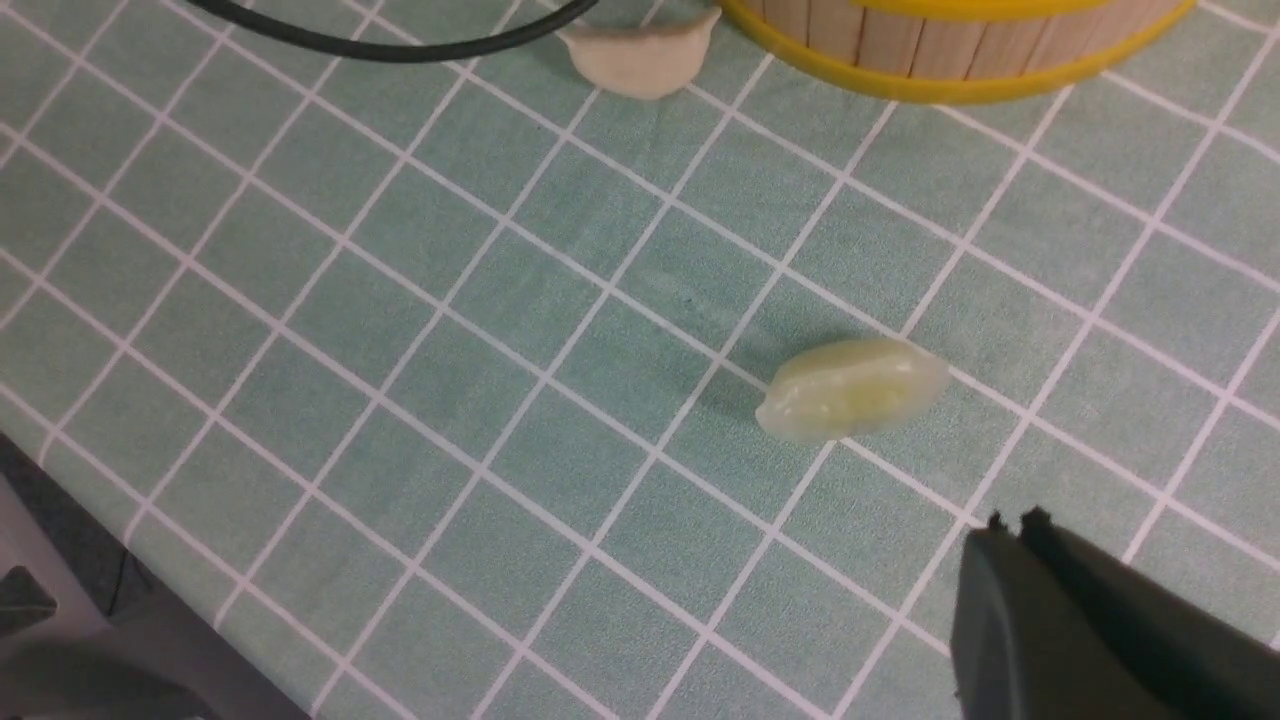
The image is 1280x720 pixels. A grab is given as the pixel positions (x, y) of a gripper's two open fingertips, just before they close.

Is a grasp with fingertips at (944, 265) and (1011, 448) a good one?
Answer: No

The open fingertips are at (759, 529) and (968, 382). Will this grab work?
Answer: No

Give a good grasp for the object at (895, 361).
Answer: [[833, 318], [863, 469]]

